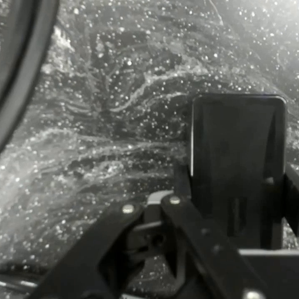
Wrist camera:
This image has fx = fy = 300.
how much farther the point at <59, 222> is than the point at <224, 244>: 8.7cm
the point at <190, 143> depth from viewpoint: 15.4cm
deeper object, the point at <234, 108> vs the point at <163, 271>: the point at <163, 271>
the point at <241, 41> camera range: 17.3cm
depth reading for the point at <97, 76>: 17.2cm
